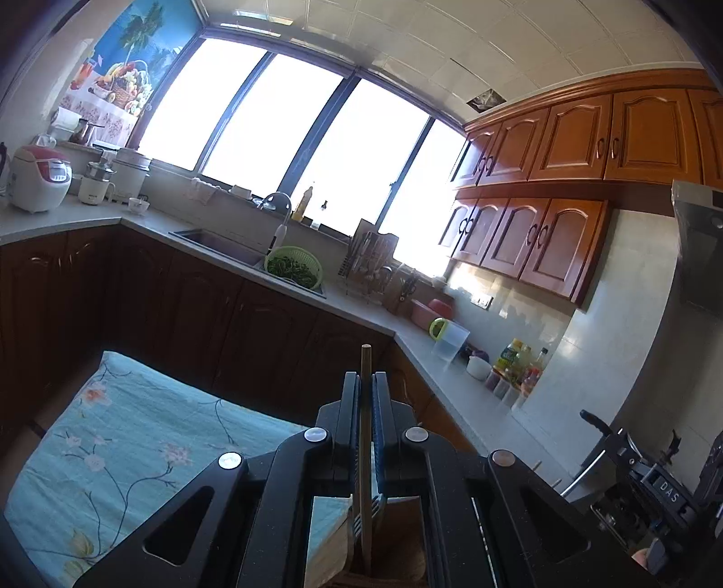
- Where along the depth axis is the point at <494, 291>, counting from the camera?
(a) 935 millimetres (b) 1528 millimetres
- b
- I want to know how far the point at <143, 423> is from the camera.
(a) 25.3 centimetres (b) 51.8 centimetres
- a
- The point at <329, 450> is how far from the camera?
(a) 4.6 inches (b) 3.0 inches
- b
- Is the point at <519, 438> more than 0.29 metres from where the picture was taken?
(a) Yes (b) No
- a
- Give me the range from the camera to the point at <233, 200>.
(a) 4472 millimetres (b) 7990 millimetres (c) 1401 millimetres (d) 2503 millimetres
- c
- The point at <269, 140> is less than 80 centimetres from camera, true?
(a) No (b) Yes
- a
